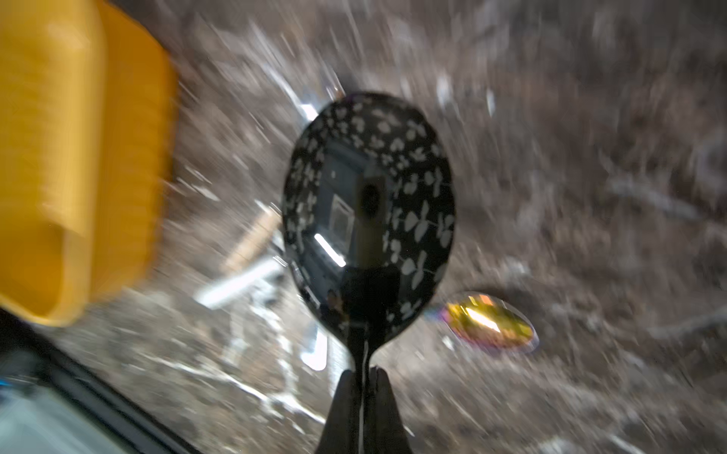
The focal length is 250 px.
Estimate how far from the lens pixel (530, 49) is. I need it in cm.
It's roughly 15.4 centimeters from the lens.
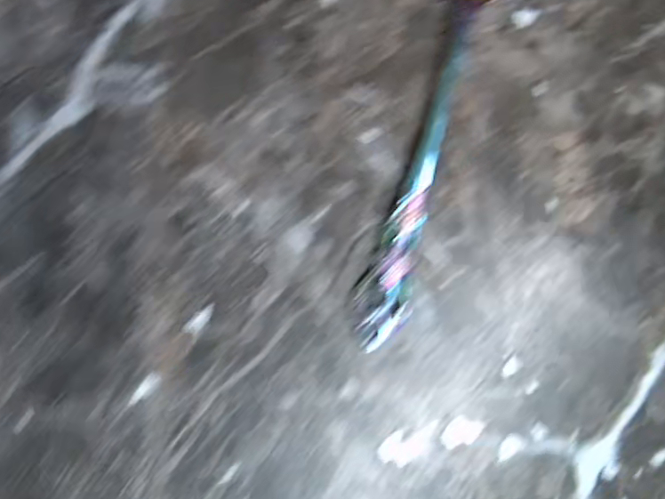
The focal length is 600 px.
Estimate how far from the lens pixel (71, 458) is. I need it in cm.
It's roughly 19.5 centimeters from the lens.
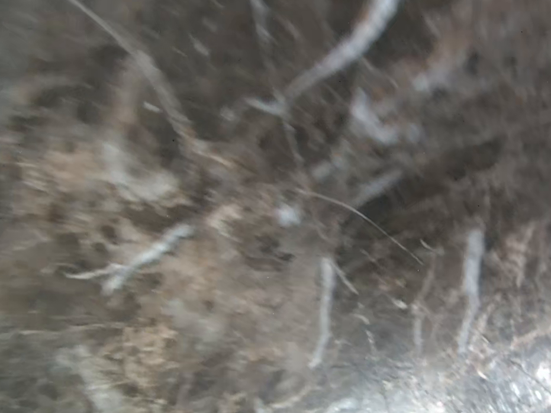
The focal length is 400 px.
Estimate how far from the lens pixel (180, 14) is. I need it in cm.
It's roughly 15.0 centimeters from the lens.
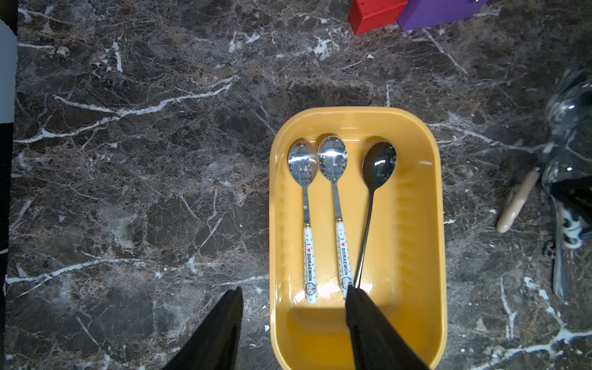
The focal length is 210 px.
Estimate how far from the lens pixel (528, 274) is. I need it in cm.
It's roughly 25.9 centimeters from the lens.
